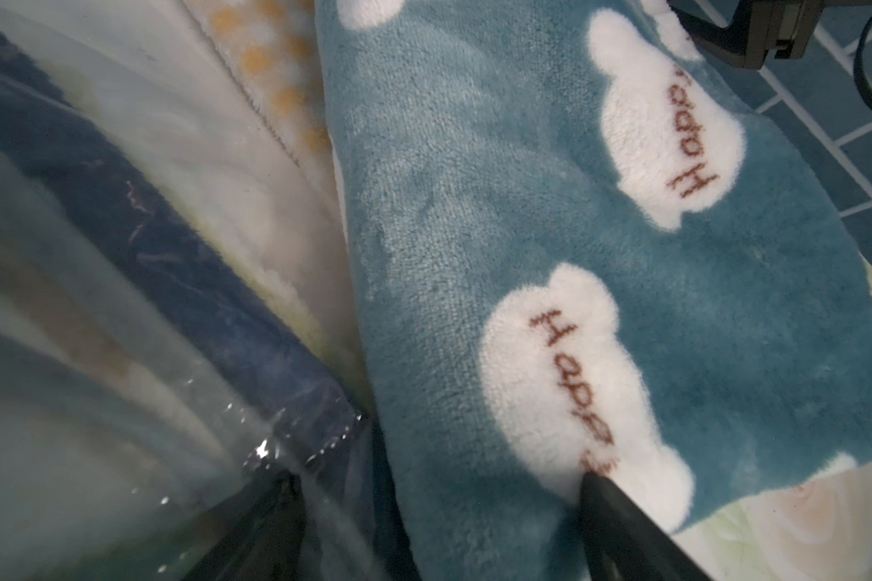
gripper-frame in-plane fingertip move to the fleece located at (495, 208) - right 0.02 m, up 0.05 m
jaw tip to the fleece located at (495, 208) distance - 0.07 m
